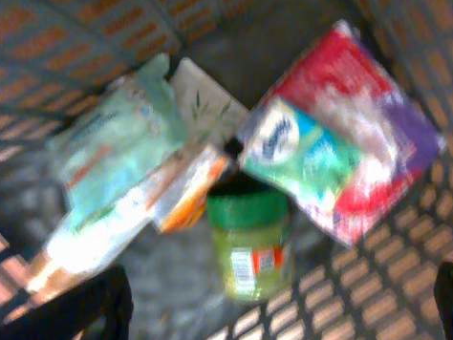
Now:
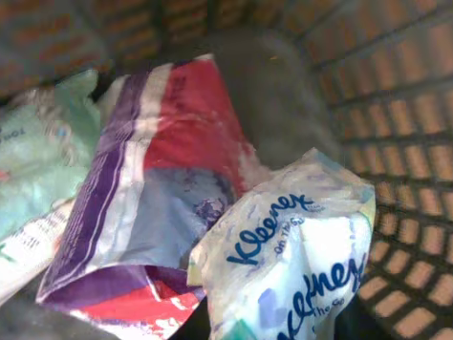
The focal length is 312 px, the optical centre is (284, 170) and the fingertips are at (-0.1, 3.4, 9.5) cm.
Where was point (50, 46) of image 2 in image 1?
[129, 35]
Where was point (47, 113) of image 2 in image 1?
[133, 95]
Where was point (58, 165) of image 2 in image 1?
[146, 138]
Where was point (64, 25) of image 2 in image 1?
[138, 15]
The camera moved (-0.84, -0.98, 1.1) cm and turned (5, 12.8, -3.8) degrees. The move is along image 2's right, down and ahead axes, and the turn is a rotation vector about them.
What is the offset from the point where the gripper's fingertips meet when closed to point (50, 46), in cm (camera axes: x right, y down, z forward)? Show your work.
Match in image 1: (129, 35)
Lens distortion: small
Corrected for the turn = (129, 35) rotated by (-5, -12.8, 3.8) degrees = (48, 36)
Disparity in y = 36 - 46 = -10 px
Pixels from centre = 36 - 170 = -134 px
Depth = (focal length · move down - pixels from centre · move ahead) / disparity = (312 · (-0.98) - (-134) · 1.1) / (-10) = (-305.76 - (-147.4)) / (-10) = -158.36 / (-10) = 15.8 cm
Right of the camera ≈ -12.0 cm
Down from the camera ≈ -6.4 cm
Offset = (right, down, depth) - fingertips = (-12.0, -6.4, 15.8) - (-0.1, 3.4, 9.5) = (-11.9, -9.8, 6.3) cm
Between the fingers? no
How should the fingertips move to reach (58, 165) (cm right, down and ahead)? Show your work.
Match in image 1: (146, 138)
Lens distortion: small
Corrected for the turn = (146, 138) rotated by (-5, -12.8, 3.8) degrees = (55, 150)
Disparity in y = 150 - 165 = -15 px
Pixels from centre = 150 - 170 = -20 px
Depth = (focal length · move down - pixels from centre · move ahead) / disparity = (312 · (-0.98) - (-20) · 1.1) / (-15) = (-305.76 - (-22)) / (-15) = -283.76 / (-15) = 18.9 cm
Right of the camera ≈ -13.9 cm
Down from the camera ≈ -0.3 cm
Offset = (right, down, depth) - fingertips = (-13.9, -0.3, 18.9) - (-0.1, 3.4, 9.5) = (-13.8, -3.7, 9.4) cm
Between the fingers? no
